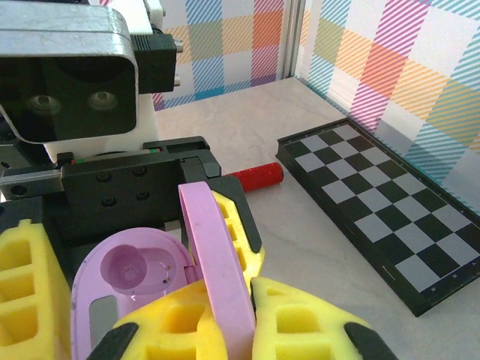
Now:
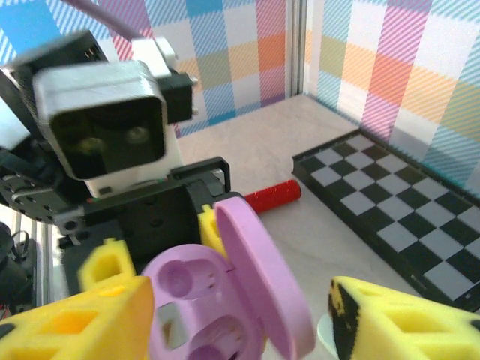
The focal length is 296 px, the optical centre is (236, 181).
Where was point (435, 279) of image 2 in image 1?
[404, 271]
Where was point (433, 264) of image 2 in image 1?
[404, 256]
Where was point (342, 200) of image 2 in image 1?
[323, 187]
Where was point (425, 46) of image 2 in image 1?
[422, 39]
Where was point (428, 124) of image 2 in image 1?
[415, 120]
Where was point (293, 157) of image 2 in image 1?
[279, 140]
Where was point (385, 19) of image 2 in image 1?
[386, 8]
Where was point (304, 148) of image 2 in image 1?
[290, 132]
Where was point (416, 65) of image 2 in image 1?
[410, 59]
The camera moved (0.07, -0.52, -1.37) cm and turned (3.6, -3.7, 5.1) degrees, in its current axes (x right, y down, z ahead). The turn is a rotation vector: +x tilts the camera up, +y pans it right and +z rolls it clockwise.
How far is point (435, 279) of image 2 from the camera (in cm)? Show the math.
Match in image 1: (404, 271)
Lens distortion: small
Without the rotation = (404, 271) rotated by (-3.6, 3.7, -5.1) degrees = (443, 279)
Disparity in x = 443 − 435 = 8 px, too small to triangulate
Estimated depth ≈ 37.6 cm
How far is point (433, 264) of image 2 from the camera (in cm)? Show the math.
Match in image 1: (404, 256)
Lens distortion: small
Without the rotation = (404, 256) rotated by (-3.6, 3.7, -5.1) degrees = (441, 263)
Disparity in x = 441 − 433 = 8 px, too small to triangulate
Estimated depth ≈ 39.2 cm
